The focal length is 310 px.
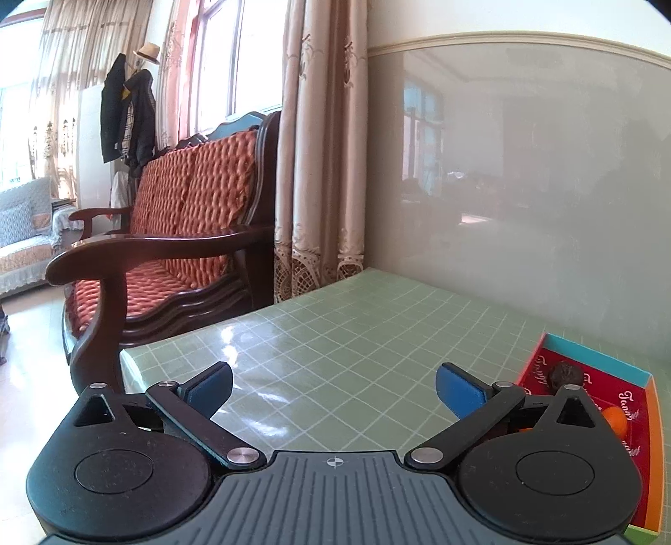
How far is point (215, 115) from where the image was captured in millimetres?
1328

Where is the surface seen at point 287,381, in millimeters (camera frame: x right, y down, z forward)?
(-50, 95, 312)

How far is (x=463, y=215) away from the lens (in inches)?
22.13

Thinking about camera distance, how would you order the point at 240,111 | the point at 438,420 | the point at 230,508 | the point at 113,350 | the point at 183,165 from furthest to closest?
the point at 240,111 → the point at 183,165 → the point at 113,350 → the point at 438,420 → the point at 230,508

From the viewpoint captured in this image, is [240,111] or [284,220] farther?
[240,111]

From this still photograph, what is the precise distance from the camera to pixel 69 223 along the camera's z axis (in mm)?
1481

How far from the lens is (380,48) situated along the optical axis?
0.579 m

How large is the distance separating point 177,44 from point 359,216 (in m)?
1.777

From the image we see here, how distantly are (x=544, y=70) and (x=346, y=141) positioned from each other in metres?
0.445

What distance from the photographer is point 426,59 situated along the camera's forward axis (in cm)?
51.8

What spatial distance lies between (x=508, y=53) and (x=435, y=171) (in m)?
0.305

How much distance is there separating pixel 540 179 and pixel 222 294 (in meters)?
0.747

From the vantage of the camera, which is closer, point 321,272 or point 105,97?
point 321,272

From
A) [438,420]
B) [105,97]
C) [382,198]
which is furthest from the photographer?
[105,97]

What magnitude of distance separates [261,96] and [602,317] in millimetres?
1331

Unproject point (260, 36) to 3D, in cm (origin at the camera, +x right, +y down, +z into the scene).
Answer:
(-33.1, -111.5, 101.9)

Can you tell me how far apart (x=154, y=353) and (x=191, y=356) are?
0.165 feet

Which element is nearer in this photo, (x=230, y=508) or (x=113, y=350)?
(x=230, y=508)

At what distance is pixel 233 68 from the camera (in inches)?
45.08

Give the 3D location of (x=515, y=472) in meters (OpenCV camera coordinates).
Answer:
(0.038, 0.038, 0.049)

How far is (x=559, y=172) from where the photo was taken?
412 mm

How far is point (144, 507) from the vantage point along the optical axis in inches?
1.50

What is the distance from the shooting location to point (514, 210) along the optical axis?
49.0 centimetres
